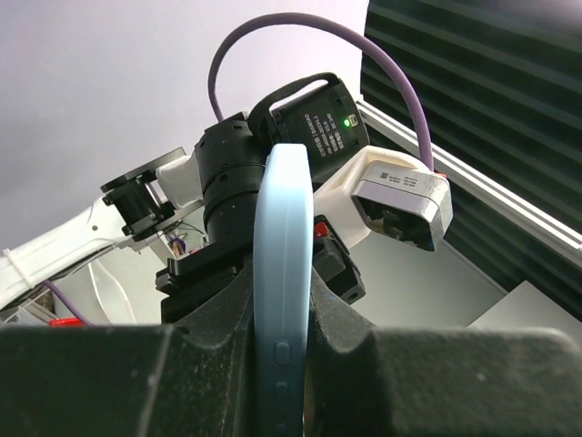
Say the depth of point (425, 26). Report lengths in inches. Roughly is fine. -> 95
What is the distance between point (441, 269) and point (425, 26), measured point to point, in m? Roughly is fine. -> 1.92
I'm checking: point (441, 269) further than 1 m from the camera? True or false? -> True
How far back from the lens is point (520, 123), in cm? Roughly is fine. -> 218
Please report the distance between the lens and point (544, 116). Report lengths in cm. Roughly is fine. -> 206
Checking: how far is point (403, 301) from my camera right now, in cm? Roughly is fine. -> 290
